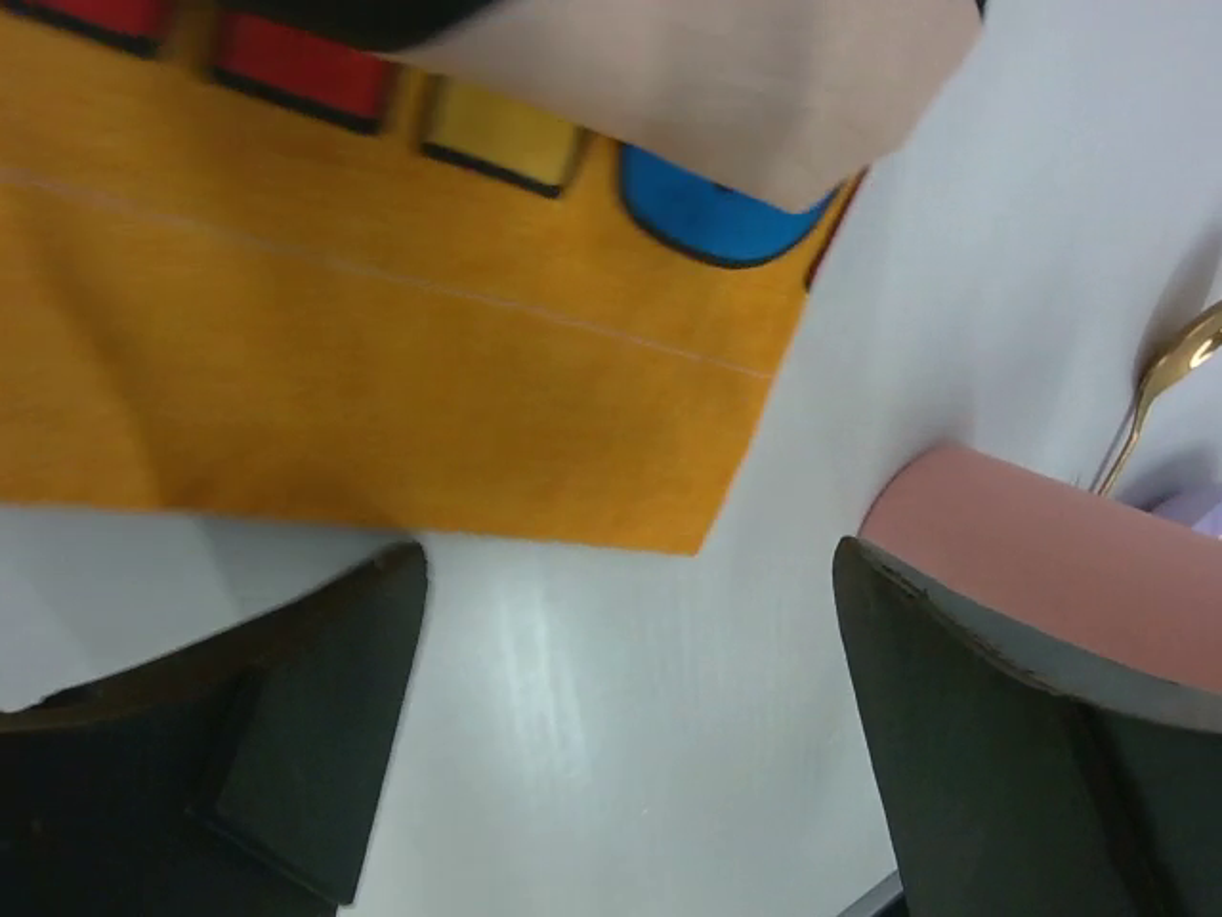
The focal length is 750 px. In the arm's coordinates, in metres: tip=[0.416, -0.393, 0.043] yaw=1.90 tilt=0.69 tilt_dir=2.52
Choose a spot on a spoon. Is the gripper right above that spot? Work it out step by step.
Spoon: at (1173, 363)
Where the gripper would land: (582, 517)
Offset right in the picture ≈ 0.254 m
Offset up in the picture ≈ -0.016 m, after correcting for the viewing angle (in raw pixels, the point is above the landing spot)
Picture right, in the arm's axes = (cos(yaw), sin(yaw)) = (cos(1.90), sin(1.90)) = (-0.323, 0.946)
Picture up, in the arm's axes = (-sin(yaw), cos(yaw)) = (-0.946, -0.323)
Move = offset right × picture right + offset up × picture up = 0.254 × (-0.323, 0.946) + (-0.016) × (-0.946, -0.323) = (-0.067, 0.245) m
Target = tip + move = (0.416, -0.393) + (-0.067, 0.245) = (0.349, -0.148) m
Length of the move = √((-0.067)² + 0.245²) = 0.254 m
Lined up (within 0.02 m)? 0.254 ≥ 0.02, so no
